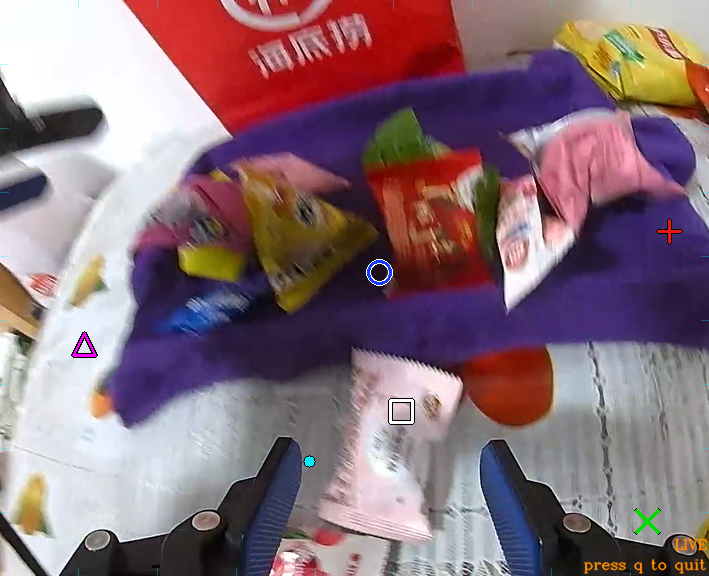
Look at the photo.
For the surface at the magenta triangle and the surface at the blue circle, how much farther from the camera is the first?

0.084 m

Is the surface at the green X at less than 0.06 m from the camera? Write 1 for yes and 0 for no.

0

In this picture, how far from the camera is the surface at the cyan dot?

0.171 m

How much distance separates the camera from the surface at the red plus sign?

0.148 m

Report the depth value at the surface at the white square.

0.151 m

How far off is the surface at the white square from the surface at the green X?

0.121 m

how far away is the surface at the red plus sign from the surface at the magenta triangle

0.447 m

